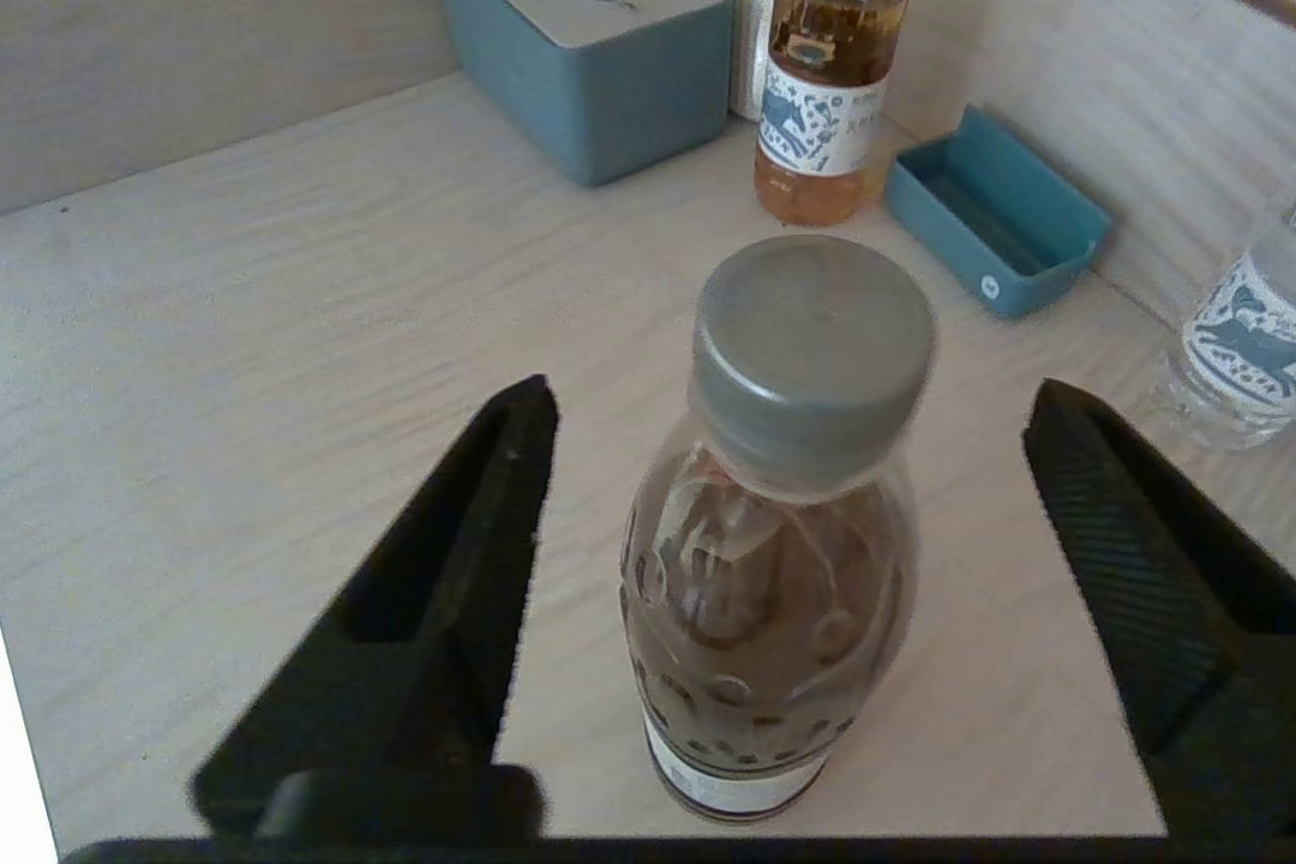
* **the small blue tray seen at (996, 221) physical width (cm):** 7.6
